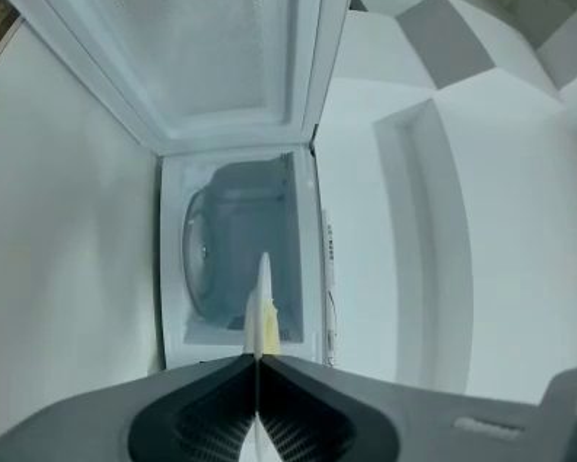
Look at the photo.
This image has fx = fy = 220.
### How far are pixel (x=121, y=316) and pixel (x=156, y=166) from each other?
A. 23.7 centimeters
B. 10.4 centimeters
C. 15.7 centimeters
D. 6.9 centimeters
A

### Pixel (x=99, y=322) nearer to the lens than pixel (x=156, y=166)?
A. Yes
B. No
A

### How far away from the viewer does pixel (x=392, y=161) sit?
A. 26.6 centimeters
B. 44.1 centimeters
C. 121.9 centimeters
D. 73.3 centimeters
D

